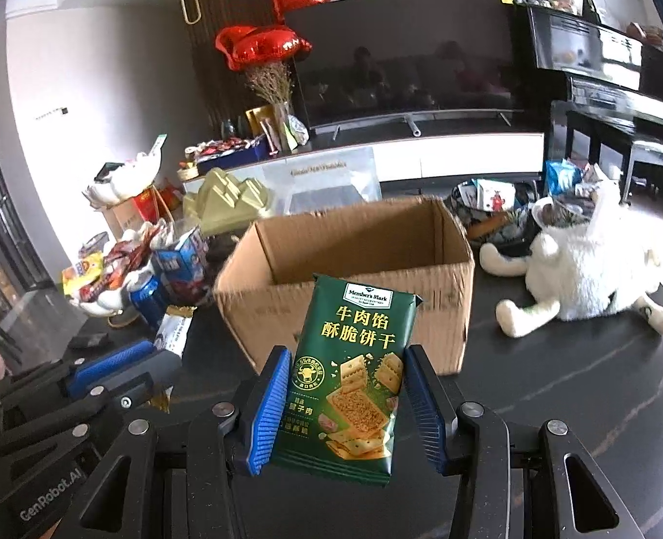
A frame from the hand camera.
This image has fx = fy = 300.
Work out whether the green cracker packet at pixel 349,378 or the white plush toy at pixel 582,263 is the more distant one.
The white plush toy.
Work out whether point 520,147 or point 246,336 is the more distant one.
Point 520,147.
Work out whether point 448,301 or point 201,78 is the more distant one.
Point 201,78.
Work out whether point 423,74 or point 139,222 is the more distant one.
Point 139,222.
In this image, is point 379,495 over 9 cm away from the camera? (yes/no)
Yes.
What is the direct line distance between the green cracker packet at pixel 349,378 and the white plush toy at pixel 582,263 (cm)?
About 33.7 cm.
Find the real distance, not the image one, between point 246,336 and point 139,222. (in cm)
About 239.7 cm.
